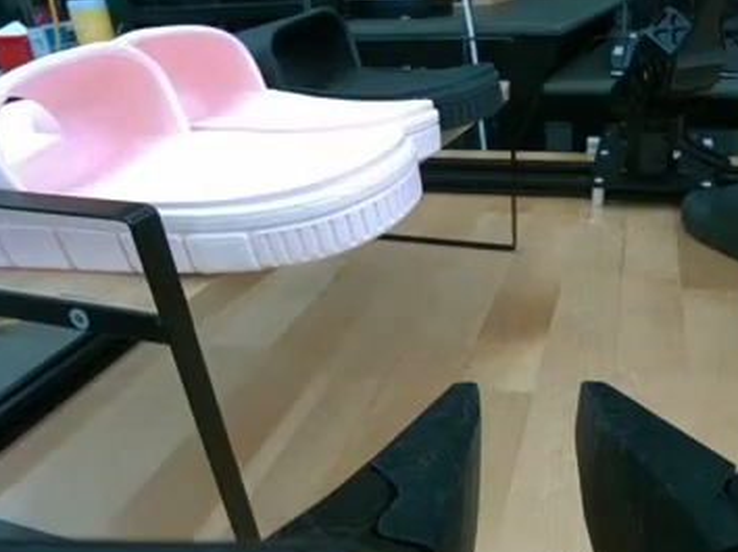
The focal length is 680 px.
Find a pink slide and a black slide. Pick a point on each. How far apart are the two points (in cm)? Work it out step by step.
Pink slide: pixel (274, 198), depth ≈ 21.7 cm
Black slide: pixel (305, 53), depth ≈ 42.3 cm
Difference in the image plane ≈ 12.8 cm
Depth difference = 42.3 - 21.7 = 20.6 cm
Total distance = sqrt(difference in the image plane^2 + depth difference^2) = sqrt(12.8^2 + 20.6^2) = 24.3 cm
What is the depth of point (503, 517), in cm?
32.5
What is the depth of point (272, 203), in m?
0.217
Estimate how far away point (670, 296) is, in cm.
51.5
